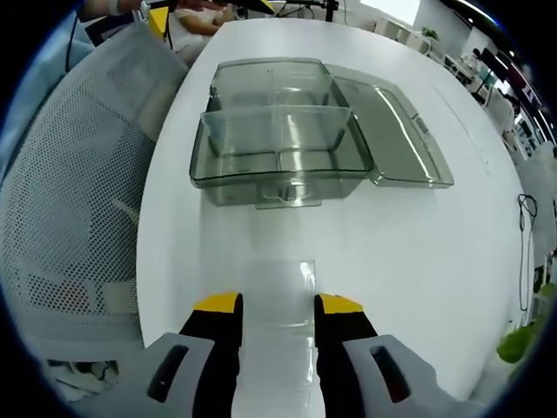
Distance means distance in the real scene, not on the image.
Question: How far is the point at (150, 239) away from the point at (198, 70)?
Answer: Approximately 0.281 meters.

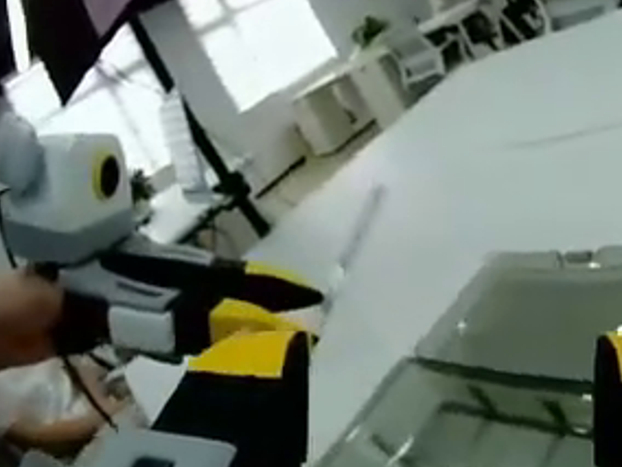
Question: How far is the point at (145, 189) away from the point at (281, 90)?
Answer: Approximately 2.446 meters.

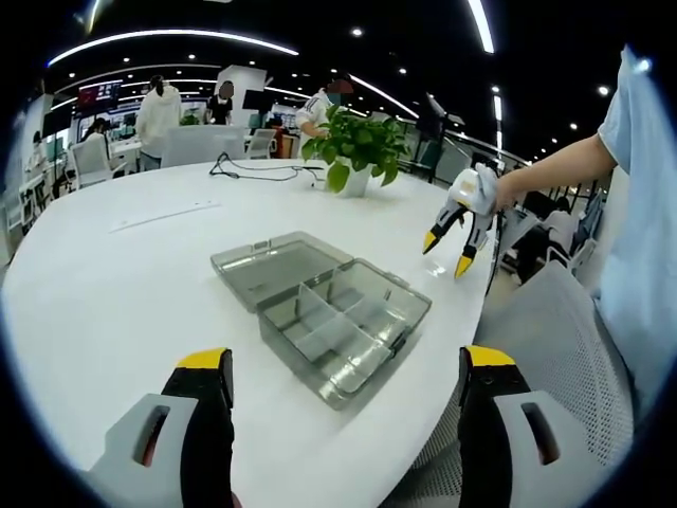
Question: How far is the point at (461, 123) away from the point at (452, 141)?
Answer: Approximately 0.553 meters.

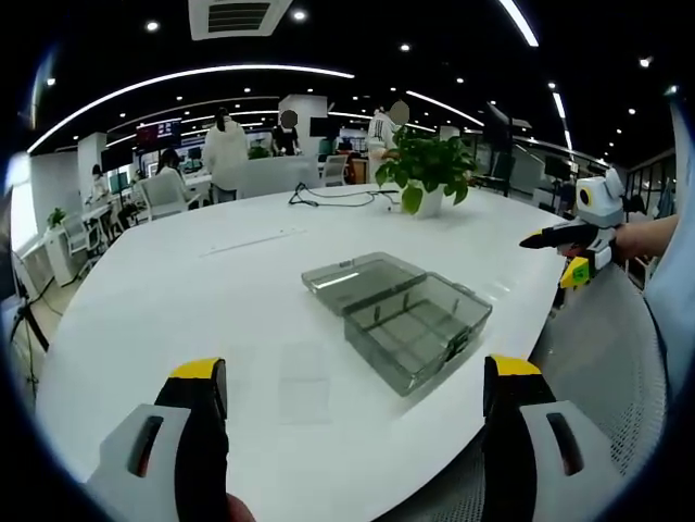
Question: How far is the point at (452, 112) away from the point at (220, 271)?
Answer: Approximately 5.898 meters.

